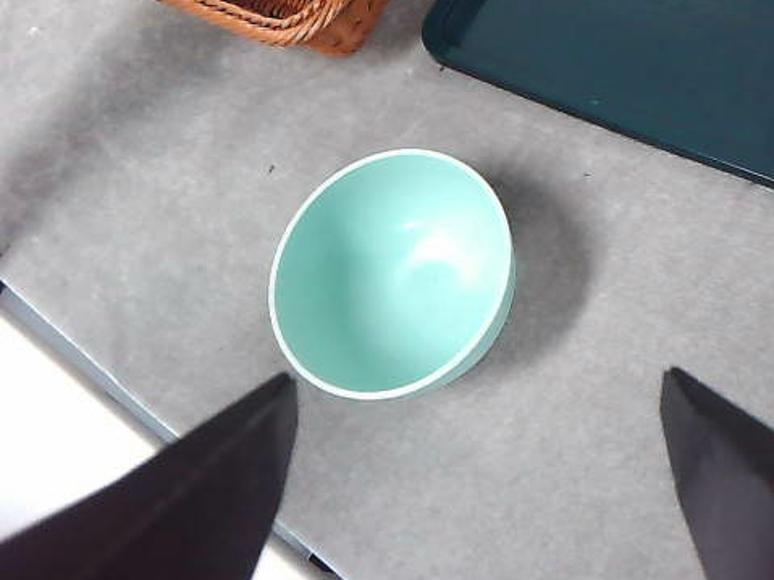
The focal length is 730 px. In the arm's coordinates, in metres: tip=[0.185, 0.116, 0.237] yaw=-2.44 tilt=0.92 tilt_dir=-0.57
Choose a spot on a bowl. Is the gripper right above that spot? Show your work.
Bowl: pixel (393, 275)
Going straight down, the gripper lands at: (667, 524)
Offset right in the image ≈ -0.123 m
Offset up in the image ≈ 0.121 m
Image right, in the arm's axes = (cos(yaw), sin(yaw)) = (cos(-2.44), sin(-2.44)) = (-0.764, -0.645)
Image up, in the arm's axes = (-sin(yaw), cos(yaw)) = (0.645, -0.764)
Move = offset right × image right + offset up × image up = -0.123 × (-0.764, -0.645) + 0.121 × (0.645, -0.764) = (0.172, -0.013) m
Target = tip + move = (0.185, 0.116) + (0.172, -0.013) = (0.357, 0.103) m
Distance to move = √(0.172² + (-0.013)²) = 0.172 m
Lined up (within 0.02 m)? 0.172 ≥ 0.02, so no
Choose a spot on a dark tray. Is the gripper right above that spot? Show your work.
Dark tray: pixel (708, 13)
Going straight down, the gripper lands at: (667, 524)
Offset right in the image ≈ 0.052 m
Offset up in the image ≈ 0.246 m
Image right, in the arm's axes = (cos(yaw), sin(yaw)) = (cos(-2.44), sin(-2.44)) = (-0.764, -0.645)
Image up, in the arm's axes = (-sin(yaw), cos(yaw)) = (0.645, -0.764)
Move = offset right × image right + offset up × image up = 0.052 × (-0.764, -0.645) + 0.246 × (0.645, -0.764) = (0.119, -0.221) m
Target = tip + move = (0.185, 0.116) + (0.119, -0.221) = (0.304, -0.105) m
Distance to move = √(0.119² + (-0.221)²) = 0.251 m
Lined up (within 0.02 m)? 0.251 ≥ 0.02, so no
